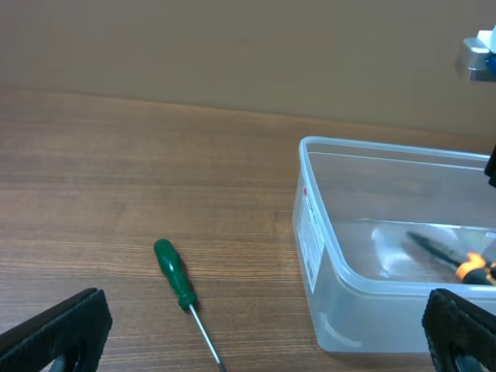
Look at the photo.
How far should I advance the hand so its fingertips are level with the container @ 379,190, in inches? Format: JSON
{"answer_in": 10.3}
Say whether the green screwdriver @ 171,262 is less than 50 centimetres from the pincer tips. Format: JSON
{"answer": true}
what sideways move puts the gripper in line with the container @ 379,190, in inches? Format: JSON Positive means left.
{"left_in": -4.8}
